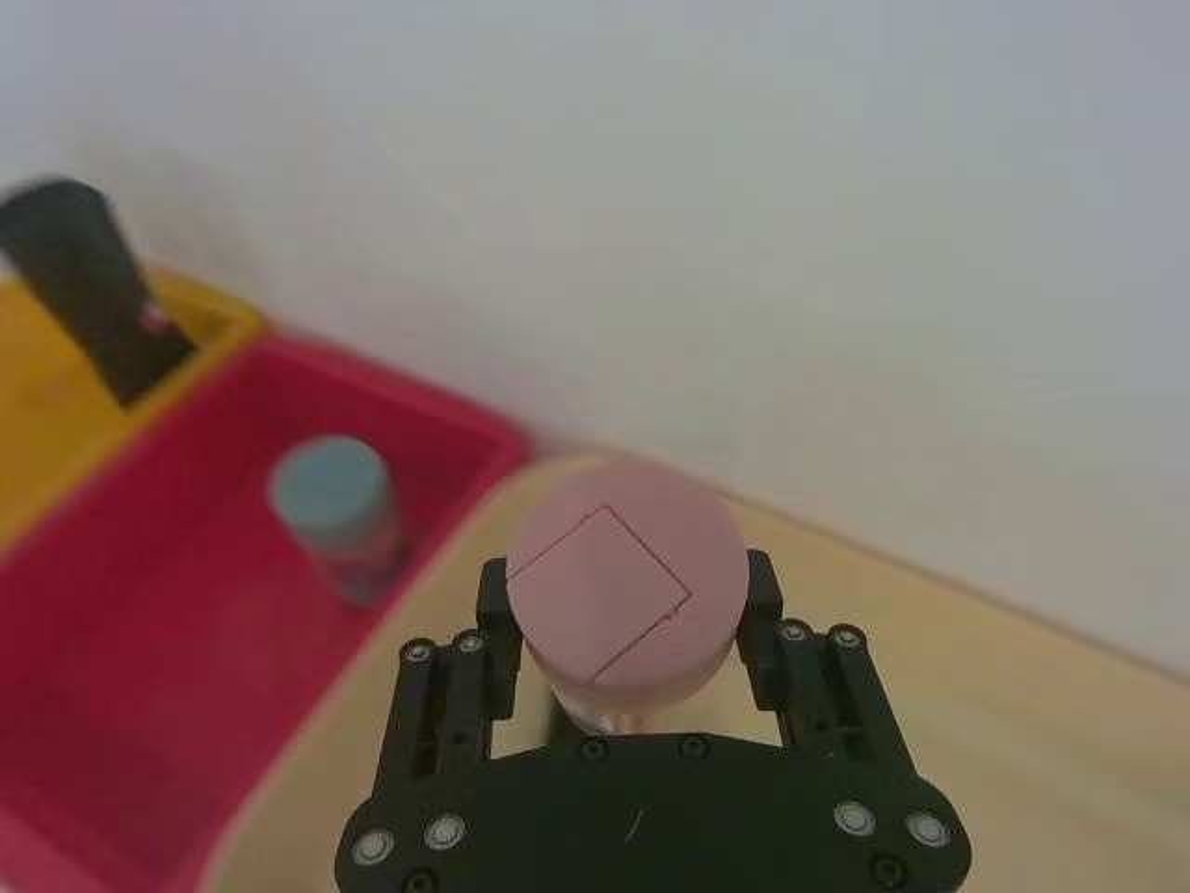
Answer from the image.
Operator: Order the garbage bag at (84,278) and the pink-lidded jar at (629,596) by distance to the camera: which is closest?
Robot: the pink-lidded jar
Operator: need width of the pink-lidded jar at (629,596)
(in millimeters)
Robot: about 51 mm
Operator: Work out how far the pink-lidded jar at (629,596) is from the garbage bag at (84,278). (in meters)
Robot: about 0.331 m
